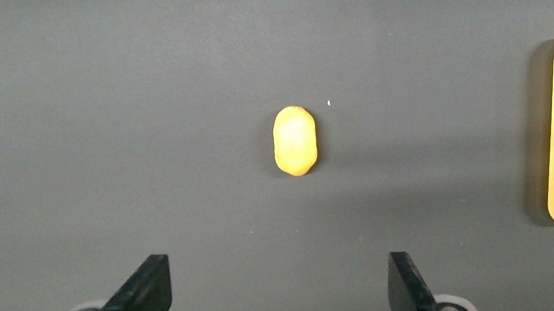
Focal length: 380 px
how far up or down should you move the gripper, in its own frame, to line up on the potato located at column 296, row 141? Go 0.027 m up.
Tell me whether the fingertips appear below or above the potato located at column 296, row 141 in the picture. In the picture, the fingertips are below the potato located at column 296, row 141.
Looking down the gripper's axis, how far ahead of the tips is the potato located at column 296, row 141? Roughly 0.315 m.
